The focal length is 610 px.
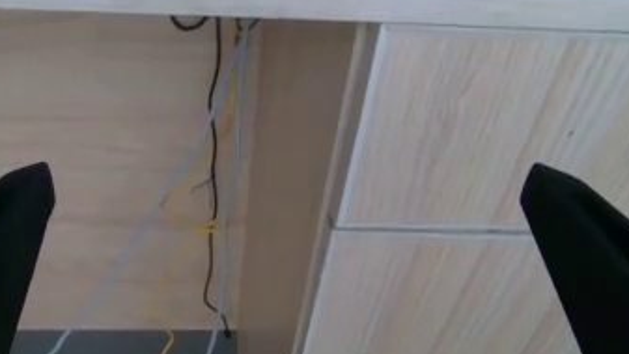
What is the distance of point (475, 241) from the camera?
36.0 centimetres

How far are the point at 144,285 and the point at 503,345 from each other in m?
0.83

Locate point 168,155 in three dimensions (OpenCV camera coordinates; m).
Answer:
(-0.225, -0.033, 0.935)

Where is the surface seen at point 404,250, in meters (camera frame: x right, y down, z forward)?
(0.051, 0.043, 0.358)

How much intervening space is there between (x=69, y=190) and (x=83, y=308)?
317 mm

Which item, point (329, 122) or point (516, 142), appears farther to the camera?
point (329, 122)

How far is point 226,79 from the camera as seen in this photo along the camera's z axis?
0.84 meters

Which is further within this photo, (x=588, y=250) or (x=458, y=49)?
(x=458, y=49)

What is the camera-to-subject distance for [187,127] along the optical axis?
0.90 meters

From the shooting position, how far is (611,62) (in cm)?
28.6

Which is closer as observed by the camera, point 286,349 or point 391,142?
point 391,142

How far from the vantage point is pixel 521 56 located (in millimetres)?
278

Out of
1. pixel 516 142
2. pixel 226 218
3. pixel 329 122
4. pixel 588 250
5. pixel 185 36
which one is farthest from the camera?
pixel 226 218

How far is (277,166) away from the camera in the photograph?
1.940 ft

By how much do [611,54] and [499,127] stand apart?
5.4 centimetres

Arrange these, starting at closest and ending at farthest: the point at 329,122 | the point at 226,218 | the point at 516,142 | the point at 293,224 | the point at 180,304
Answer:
1. the point at 516,142
2. the point at 329,122
3. the point at 293,224
4. the point at 226,218
5. the point at 180,304

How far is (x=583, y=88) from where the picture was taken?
0.964ft

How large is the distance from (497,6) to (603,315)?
7.20 inches

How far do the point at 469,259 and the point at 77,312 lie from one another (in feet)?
3.27

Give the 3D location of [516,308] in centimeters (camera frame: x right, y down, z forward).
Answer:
(13.1, 8.6, 41.3)

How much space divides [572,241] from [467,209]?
22.4 centimetres

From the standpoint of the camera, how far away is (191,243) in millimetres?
1068

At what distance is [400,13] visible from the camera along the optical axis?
0.835 ft
